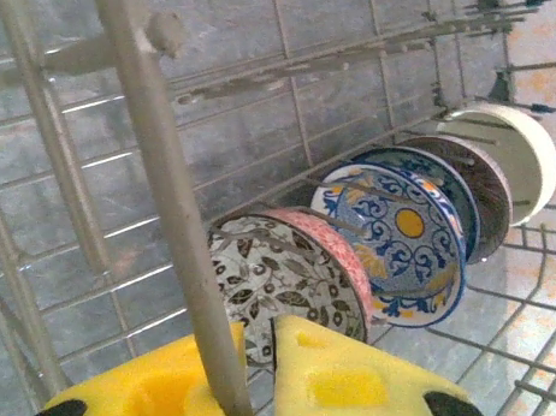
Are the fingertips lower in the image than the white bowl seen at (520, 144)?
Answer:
Yes.
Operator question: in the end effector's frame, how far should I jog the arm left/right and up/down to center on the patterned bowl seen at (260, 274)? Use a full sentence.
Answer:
In the gripper's frame, pointing the fingers straight at the patterned bowl seen at (260, 274) calls for a shift of 0.2 in left and 4.6 in down.
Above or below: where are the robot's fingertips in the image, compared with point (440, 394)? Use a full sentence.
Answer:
In the image, the robot's fingertips are above point (440, 394).
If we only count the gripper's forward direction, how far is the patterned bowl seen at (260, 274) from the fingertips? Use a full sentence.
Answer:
Along the gripper's pointing direction, the patterned bowl seen at (260, 274) lies ahead of the fingertips by 6.5 in.
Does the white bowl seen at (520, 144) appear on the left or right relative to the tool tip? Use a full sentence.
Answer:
In this image, the white bowl seen at (520, 144) sits on the gripper's right.
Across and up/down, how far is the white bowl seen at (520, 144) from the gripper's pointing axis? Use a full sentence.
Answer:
The in-plane displacement from the gripper axis to the white bowl seen at (520, 144) amounts to 8.6 in right and 3.5 in down.
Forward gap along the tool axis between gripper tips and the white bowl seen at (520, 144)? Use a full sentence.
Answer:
For the fingertips to be even with the white bowl seen at (520, 144), the arm must advance 12.1 in.
